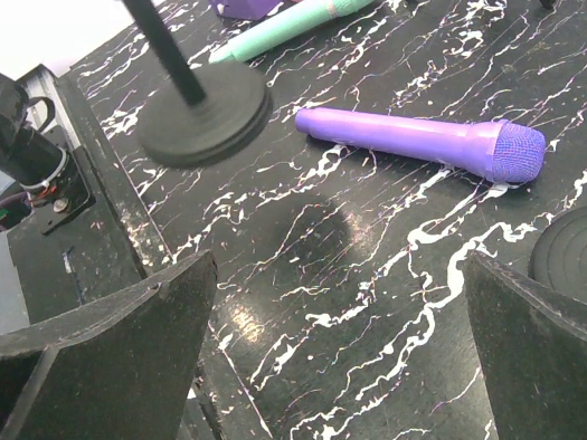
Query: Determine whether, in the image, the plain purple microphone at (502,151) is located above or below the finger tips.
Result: above
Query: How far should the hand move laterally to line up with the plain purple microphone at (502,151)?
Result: 119 millimeters to the right
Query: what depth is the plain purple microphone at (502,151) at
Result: 323 millimeters
